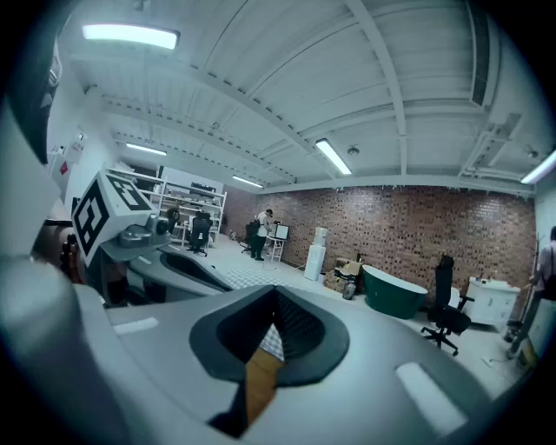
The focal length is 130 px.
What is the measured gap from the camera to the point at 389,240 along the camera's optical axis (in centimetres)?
232.2

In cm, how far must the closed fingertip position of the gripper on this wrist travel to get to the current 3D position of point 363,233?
338.4

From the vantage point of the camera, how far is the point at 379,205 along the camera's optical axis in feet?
8.734

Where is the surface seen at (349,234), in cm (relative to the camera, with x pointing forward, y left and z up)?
(297.6, -182.4, -36.0)

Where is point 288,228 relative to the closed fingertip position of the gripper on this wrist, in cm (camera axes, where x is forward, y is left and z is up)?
(422.0, -46.7, -23.2)

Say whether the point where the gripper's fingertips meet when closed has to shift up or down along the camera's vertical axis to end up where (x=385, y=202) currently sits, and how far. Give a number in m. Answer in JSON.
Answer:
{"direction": "up", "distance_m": 0.441}

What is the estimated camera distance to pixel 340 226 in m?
3.206

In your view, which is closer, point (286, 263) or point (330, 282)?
point (330, 282)

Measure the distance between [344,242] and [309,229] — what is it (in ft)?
3.554

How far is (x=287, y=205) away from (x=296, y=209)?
1.551 ft

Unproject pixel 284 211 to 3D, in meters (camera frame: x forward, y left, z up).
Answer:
(4.668, -0.342, 0.278)

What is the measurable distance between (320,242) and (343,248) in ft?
1.957

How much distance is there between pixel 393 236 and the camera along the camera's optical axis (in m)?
2.288

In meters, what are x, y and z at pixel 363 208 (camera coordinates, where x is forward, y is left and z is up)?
(2.913, -2.188, 0.279)

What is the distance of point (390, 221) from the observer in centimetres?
240.6

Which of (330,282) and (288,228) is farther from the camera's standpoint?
(288,228)

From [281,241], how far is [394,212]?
125.60 inches

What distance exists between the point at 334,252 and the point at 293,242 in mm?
1316

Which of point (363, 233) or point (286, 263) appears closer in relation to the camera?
point (363, 233)

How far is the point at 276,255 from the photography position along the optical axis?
4251 mm

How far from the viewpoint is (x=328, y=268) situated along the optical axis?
120.82 inches

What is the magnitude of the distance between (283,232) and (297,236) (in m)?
0.499

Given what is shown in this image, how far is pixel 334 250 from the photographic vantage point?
3.126m

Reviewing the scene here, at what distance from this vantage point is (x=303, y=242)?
379.7cm
